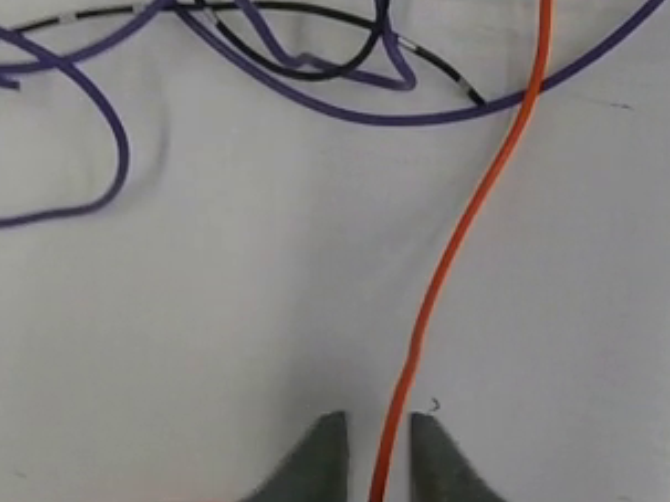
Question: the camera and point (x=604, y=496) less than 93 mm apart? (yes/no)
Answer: no

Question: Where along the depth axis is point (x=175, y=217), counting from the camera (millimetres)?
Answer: approx. 167 mm

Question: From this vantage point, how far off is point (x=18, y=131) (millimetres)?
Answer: approx. 171 mm

